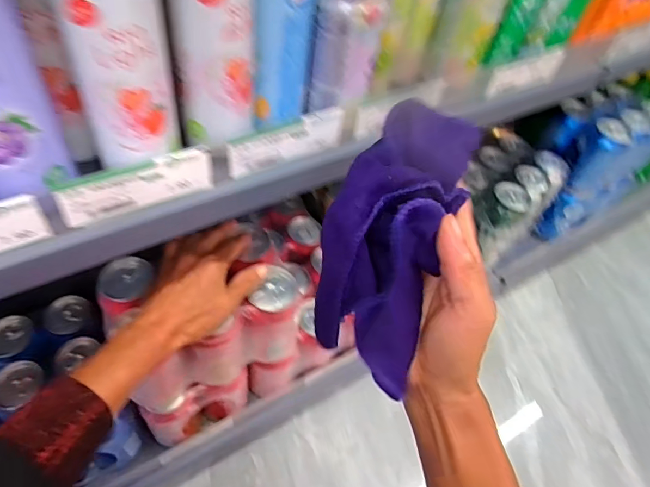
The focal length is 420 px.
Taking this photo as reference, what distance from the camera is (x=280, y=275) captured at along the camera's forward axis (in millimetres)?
443

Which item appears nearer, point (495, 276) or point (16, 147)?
point (16, 147)

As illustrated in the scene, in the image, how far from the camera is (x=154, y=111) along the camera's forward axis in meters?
0.258

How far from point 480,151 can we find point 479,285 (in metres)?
0.552

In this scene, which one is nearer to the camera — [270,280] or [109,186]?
[109,186]

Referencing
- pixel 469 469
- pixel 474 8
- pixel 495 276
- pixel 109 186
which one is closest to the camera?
pixel 109 186

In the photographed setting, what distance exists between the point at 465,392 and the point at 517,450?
56.6 cm

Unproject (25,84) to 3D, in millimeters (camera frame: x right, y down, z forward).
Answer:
(-171, -91, 219)

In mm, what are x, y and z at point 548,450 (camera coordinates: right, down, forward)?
(354, 331, 752)

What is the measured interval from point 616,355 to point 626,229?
1.402 ft

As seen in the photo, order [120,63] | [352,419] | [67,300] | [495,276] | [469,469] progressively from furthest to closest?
[495,276], [352,419], [67,300], [469,469], [120,63]

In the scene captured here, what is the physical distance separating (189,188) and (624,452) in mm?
849

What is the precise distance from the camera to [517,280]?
0.950m

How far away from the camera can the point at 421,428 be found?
11.95 inches

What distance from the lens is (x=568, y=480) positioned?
0.730 metres

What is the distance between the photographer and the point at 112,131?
259mm

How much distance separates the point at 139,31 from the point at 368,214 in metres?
0.171

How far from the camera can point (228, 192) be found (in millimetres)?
330

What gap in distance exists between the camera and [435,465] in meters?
0.306

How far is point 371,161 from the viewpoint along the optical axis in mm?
290

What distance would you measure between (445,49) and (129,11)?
30.7 centimetres

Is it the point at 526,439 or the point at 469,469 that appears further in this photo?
the point at 526,439

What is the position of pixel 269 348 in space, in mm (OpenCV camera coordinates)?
(-65, 116, 474)
